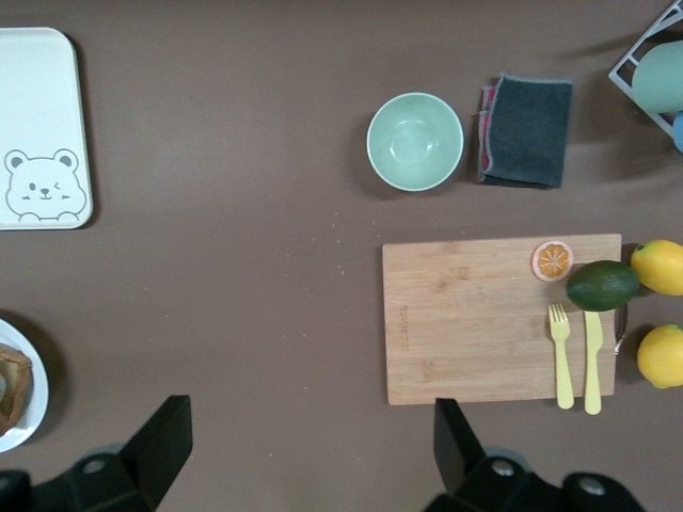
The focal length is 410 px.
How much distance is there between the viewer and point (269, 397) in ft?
2.05

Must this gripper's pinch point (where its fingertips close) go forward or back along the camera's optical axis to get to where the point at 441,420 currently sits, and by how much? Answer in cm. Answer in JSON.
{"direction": "back", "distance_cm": 2.8}

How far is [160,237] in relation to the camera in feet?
1.94

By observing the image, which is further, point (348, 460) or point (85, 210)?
point (348, 460)

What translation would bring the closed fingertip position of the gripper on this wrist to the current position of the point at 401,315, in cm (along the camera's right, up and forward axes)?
(9.2, -2.1, 42.1)

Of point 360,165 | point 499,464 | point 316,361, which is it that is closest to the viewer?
point 499,464

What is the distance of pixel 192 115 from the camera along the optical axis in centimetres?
56.6

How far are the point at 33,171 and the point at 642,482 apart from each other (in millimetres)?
1015

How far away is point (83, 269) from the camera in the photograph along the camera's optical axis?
603mm

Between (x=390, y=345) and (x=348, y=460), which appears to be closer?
(x=390, y=345)

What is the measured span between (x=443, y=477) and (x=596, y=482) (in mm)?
51

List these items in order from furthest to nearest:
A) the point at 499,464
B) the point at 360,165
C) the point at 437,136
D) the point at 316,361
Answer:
the point at 316,361 → the point at 360,165 → the point at 437,136 → the point at 499,464

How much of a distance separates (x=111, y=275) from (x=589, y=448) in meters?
0.76

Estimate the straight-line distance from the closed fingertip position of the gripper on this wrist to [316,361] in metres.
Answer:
0.46

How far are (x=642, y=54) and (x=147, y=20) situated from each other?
657 mm

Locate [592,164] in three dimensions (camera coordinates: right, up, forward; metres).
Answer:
(0.341, 0.128, 0.562)

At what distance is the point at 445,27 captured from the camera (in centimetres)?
54.2

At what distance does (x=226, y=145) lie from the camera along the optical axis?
1.874 feet

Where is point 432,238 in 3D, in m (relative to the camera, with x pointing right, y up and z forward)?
(0.125, 0.027, 0.582)

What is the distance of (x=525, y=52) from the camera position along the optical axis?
54.4cm

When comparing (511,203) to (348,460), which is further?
(348,460)

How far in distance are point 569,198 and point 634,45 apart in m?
0.21

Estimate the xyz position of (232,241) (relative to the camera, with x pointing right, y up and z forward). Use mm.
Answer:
(-160, 23, 591)

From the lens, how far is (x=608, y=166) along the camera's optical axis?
1.844 feet

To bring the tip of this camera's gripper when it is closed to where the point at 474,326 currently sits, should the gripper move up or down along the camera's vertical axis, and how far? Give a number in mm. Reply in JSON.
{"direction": "down", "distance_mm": 38}

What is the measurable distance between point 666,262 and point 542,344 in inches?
7.34

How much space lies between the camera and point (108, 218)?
23.24 inches
